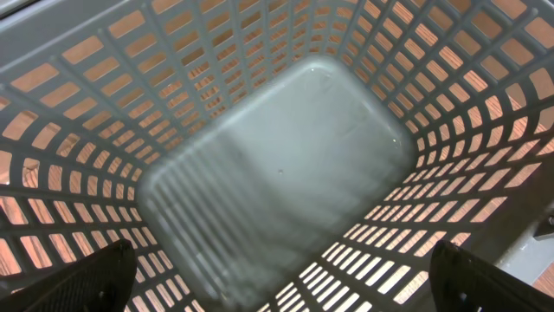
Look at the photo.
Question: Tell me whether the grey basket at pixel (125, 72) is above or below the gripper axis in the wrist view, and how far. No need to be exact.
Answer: I'd say 0.03 m up.

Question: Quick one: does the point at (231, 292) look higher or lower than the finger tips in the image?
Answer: The point at (231, 292) is lower in the image.

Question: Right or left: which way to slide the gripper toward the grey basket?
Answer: From what I can see, left.

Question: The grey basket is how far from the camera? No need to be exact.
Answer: The depth is 0.24 m.

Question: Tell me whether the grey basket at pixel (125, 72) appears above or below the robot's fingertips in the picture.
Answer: The grey basket at pixel (125, 72) appears above the robot's fingertips in the picture.

